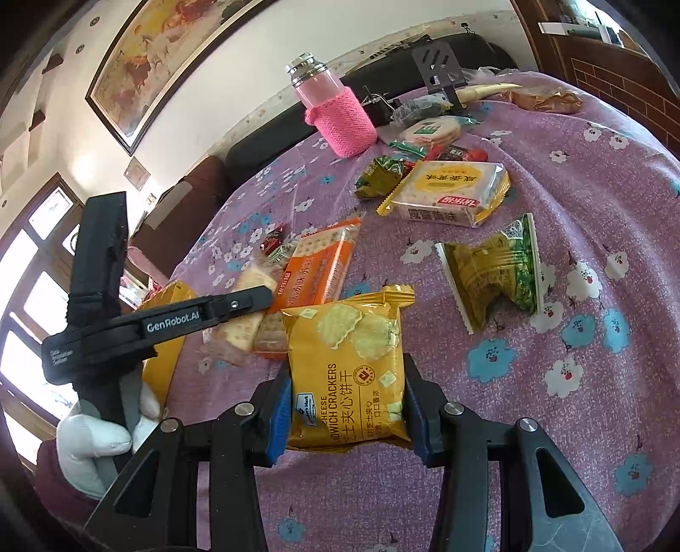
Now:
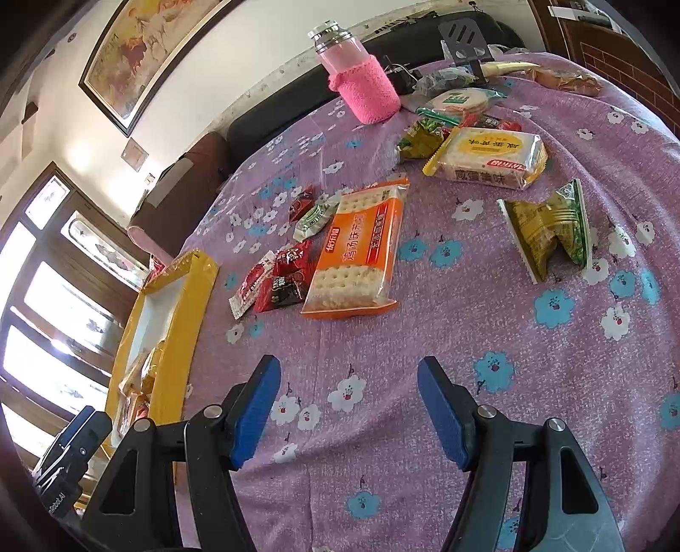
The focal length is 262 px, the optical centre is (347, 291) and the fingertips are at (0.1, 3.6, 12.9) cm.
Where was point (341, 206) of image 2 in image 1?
[297, 249]
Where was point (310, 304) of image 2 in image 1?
[258, 345]
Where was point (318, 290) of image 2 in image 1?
[265, 333]
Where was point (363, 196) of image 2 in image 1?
[316, 239]
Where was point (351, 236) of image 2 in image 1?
[297, 281]
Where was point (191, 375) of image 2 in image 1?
[168, 400]
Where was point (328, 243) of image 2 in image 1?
[279, 288]
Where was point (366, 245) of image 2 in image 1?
[307, 290]
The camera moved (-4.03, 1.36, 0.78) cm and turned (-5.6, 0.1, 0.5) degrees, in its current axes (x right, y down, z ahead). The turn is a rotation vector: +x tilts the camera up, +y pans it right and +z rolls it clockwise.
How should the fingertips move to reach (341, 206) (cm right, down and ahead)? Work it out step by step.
Same point in image 1: (297, 249)
Lens distortion: small
With the camera's turn undone = (297, 249) rotated by (5.6, -0.1, -0.5) degrees = (295, 223)
Disparity in x = 295 - 341 = -46 px
Pixels from centre = 295 - 347 = -52 px
Depth = (focal length * move right - pixels from centre * move ahead) / disparity = (262 * (-4.03) - (-52) * 0.78) / (-46) = (-1055.86 - (-40.56)) / (-46) = -1015.3 / (-46) = 22.1 cm
Right of the camera: about -0.5 cm
Down from the camera: about -7.5 cm
From the fingertips = (right, down, depth) - fingertips = (-0.5, -7.5, 22.1) - (0.1, 3.6, 12.9) = (-0.6, -11.1, 9.2) cm
Between the fingers? no
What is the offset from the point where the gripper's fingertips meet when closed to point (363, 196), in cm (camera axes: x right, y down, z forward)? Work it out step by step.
Same point in image 1: (316, 239)
Lens distortion: small
With the camera's turn undone = (316, 239) rotated by (5.6, -0.1, -0.5) degrees = (314, 212)
Disparity in x = 314 - 363 = -49 px
Pixels from centre = 314 - 347 = -33 px
Depth = (focal length * move right - pixels from centre * move ahead) / disparity = (262 * (-4.03) - (-33) * 0.78) / (-49) = (-1055.86 - (-25.74)) / (-49) = -1030.12 / (-49) = 21.0 cm
Right of the camera: about 1.4 cm
Down from the camera: about -8.0 cm
From the fingertips = (right, down, depth) - fingertips = (1.4, -8.0, 21.0) - (0.1, 3.6, 12.9) = (1.3, -11.6, 8.1) cm
Between the fingers? no
